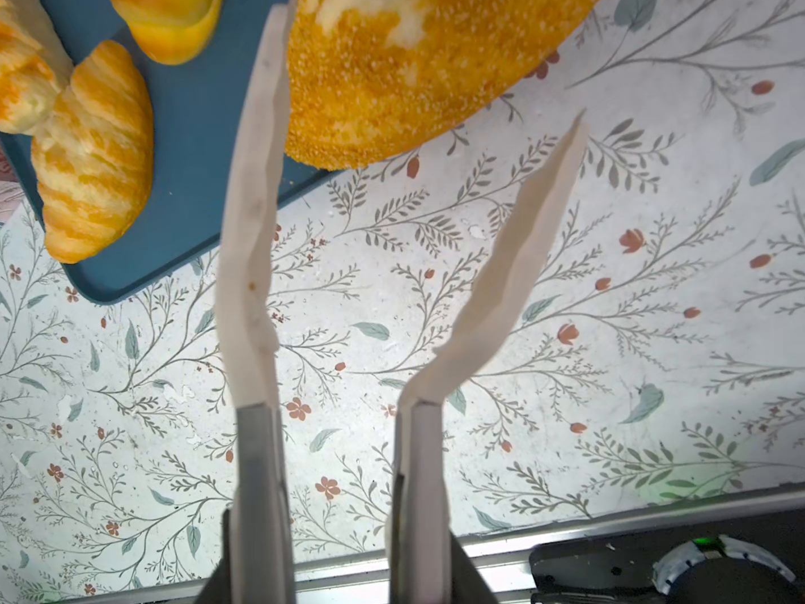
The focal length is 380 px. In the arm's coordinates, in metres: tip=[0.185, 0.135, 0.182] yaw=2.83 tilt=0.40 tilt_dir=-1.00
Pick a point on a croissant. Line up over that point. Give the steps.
Croissant: at (93, 139)
Where the gripper would land: (424, 353)
Gap right in the picture ~ -0.199 m
Gap up in the picture ~ 0.125 m
Picture right, in the arm's axes = (cos(yaw), sin(yaw)) = (cos(2.83), sin(2.83)) = (-0.952, 0.307)
Picture up, in the arm's axes = (-sin(yaw), cos(yaw)) = (-0.307, -0.952)
Move = gap right * picture right + gap up * picture up = -0.199 * (-0.952, 0.307) + 0.125 * (-0.307, -0.952) = (0.151, -0.180) m
Target = tip + move = (0.185, 0.135) + (0.151, -0.180) = (0.336, -0.045) m
Length of the move = sqrt(0.151**2 + (-0.180)**2) = 0.235 m
Already lined up (within 0.02 m)? 0.235 >= 0.02, so no
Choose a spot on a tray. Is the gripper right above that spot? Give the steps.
Tray: at (199, 92)
Where the gripper would land: (424, 353)
Gap right in the picture ~ -0.150 m
Gap up in the picture ~ 0.158 m
Picture right, in the arm's axes = (cos(yaw), sin(yaw)) = (cos(2.83), sin(2.83)) = (-0.952, 0.307)
Picture up, in the arm's axes = (-sin(yaw), cos(yaw)) = (-0.307, -0.952)
Move = gap right * picture right + gap up * picture up = -0.150 * (-0.952, 0.307) + 0.158 * (-0.307, -0.952) = (0.094, -0.196) m
Target = tip + move = (0.185, 0.135) + (0.094, -0.196) = (0.279, -0.061) m
Length of the move = sqrt(0.094**2 + (-0.196)**2) = 0.217 m
Lined up (within 0.02 m)? 0.217 >= 0.02, so no
